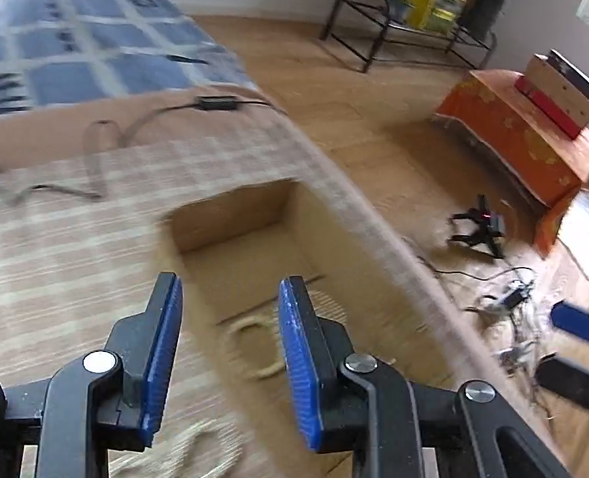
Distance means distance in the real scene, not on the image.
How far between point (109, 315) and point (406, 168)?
1169mm

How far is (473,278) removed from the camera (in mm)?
1075

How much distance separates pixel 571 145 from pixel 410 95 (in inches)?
31.94

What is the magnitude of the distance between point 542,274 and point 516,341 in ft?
1.324

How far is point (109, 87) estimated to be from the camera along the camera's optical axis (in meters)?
0.517

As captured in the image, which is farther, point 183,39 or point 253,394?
point 183,39

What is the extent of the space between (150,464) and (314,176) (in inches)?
15.45

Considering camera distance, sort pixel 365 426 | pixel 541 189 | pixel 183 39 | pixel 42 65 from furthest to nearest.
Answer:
pixel 541 189, pixel 183 39, pixel 42 65, pixel 365 426

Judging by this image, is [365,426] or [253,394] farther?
[253,394]

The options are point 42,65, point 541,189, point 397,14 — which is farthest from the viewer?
point 397,14

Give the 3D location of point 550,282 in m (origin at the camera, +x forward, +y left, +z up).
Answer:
(1.249, -0.940, -0.188)

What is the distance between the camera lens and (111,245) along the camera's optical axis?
0.350 m

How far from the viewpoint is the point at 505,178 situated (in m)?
1.579

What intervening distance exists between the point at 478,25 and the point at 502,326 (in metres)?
1.917

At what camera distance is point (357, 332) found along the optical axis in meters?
0.389

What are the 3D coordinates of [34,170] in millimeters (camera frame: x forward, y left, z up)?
(360, 276, 68)

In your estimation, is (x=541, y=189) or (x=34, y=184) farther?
(x=541, y=189)

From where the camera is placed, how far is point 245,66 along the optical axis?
4.519 ft

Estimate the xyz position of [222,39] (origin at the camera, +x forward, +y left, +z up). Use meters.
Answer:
(1.477, 0.277, 0.811)

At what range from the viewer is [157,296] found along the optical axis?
104mm

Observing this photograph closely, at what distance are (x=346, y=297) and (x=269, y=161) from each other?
0.211 meters

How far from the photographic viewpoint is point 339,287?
41.0 centimetres

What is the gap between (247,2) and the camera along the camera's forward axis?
1670mm
